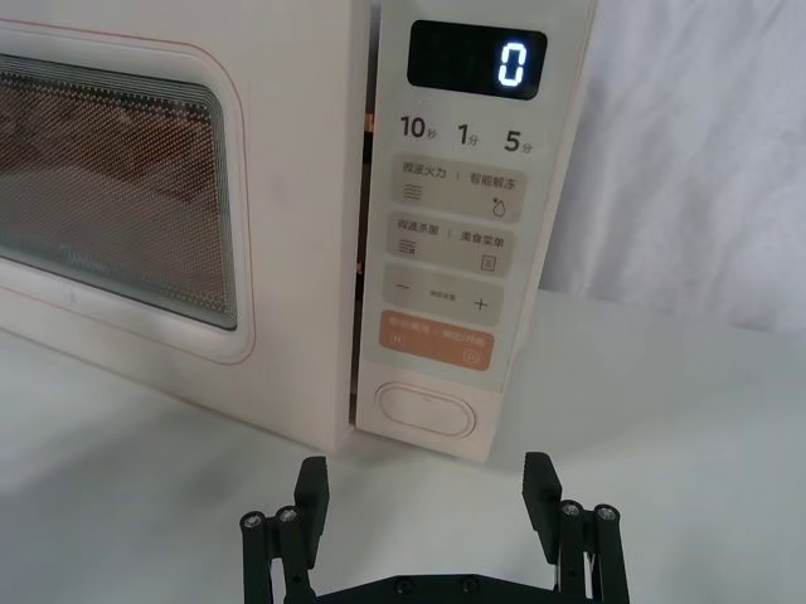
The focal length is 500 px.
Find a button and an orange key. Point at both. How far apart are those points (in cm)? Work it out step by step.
Button: at (428, 410), depth ≈ 27.3 cm
Orange key: at (437, 346), depth ≈ 25.3 cm
Difference across the image ≈ 3.7 cm
Depth difference = 27.3 − 25.3 = 2.0 cm
Total distance = √(difference across the image² + depth difference²) = √(3.7² + 2.0²) = 4.2 cm
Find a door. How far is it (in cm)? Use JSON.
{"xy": [291, 189], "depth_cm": 23.1}
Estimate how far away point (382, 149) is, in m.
0.216
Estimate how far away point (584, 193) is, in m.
0.543
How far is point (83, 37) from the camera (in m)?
0.224
